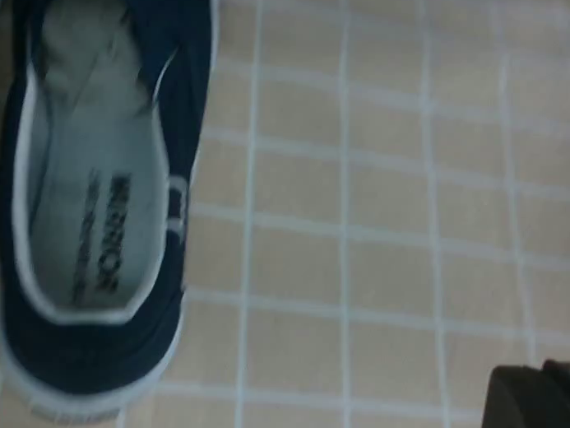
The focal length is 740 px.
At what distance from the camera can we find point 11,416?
27.3 centimetres

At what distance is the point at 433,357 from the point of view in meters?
0.341

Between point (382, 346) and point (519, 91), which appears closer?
point (382, 346)

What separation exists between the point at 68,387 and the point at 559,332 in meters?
0.239

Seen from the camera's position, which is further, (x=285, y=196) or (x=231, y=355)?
(x=285, y=196)

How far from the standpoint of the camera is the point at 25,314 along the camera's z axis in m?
0.228

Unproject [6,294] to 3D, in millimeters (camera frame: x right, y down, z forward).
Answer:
(-90, 26, 237)

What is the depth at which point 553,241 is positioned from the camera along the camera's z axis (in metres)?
0.390

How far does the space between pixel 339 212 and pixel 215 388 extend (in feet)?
0.348

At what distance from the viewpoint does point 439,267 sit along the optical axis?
36.3cm

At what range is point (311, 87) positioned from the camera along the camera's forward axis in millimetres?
382

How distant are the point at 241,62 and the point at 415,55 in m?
0.100

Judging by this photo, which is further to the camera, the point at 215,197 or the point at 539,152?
the point at 539,152

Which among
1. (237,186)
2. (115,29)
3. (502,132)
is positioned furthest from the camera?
(502,132)

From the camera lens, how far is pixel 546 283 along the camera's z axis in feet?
1.239

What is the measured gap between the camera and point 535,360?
14.03 inches

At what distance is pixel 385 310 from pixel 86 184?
0.478 feet

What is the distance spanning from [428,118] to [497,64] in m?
0.063

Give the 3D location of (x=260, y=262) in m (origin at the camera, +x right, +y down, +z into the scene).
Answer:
(-0.011, 0.022, 0.334)

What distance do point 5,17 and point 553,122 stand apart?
0.292m

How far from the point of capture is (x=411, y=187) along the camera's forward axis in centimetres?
37.7

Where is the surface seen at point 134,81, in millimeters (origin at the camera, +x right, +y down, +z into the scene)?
(-63, -56, 312)

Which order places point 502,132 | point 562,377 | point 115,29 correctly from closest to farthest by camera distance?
point 562,377 → point 115,29 → point 502,132
